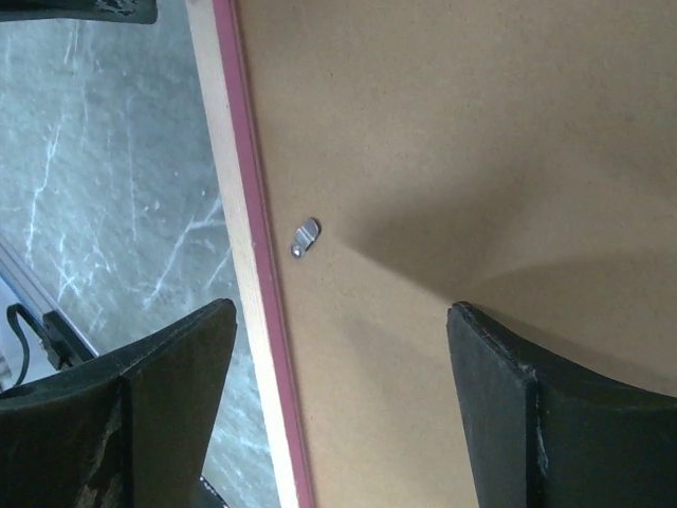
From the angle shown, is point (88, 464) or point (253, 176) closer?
point (88, 464)

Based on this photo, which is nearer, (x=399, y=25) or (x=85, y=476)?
(x=85, y=476)

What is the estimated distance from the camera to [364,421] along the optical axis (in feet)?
0.668

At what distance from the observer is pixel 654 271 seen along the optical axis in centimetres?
11.2

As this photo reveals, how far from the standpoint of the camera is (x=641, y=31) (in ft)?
0.318

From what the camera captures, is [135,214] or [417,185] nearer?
[417,185]

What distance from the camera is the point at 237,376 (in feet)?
0.913

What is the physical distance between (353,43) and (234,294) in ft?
0.498

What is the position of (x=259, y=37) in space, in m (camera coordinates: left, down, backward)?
(0.028, -0.078, -0.165)

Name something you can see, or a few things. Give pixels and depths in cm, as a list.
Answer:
- small metal turn clip (305, 236): 18.3 cm

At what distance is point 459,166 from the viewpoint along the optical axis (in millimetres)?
134

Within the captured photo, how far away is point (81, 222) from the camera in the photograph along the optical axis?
1.135 ft

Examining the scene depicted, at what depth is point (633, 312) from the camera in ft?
0.389

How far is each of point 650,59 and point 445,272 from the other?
0.260 ft

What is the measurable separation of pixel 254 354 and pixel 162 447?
124 millimetres

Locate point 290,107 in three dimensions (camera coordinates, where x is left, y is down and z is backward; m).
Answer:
(0.017, -0.053, -0.168)

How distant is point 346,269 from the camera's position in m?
0.177

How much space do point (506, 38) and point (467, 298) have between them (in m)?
0.077
